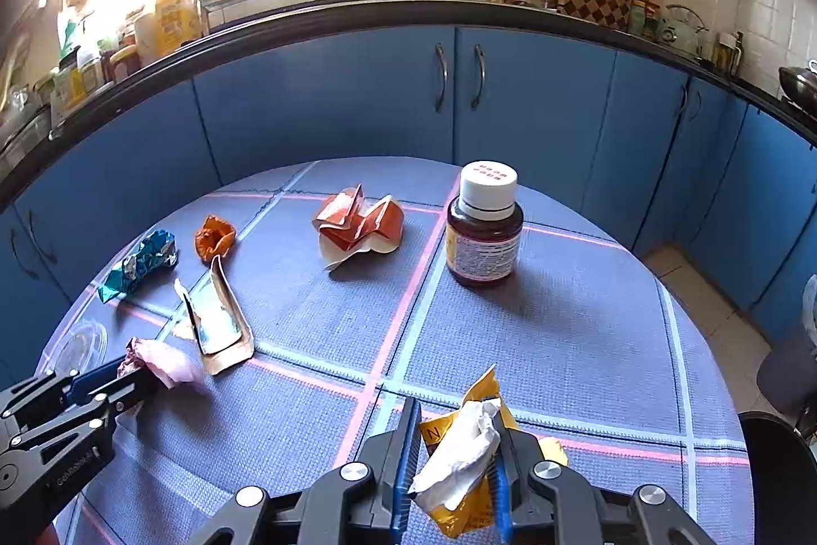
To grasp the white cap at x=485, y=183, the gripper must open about 3 cm.
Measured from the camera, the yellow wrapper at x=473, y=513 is 9 cm away.
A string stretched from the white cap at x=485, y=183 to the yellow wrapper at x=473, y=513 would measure 15 cm.
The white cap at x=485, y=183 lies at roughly 16 cm from the camera.
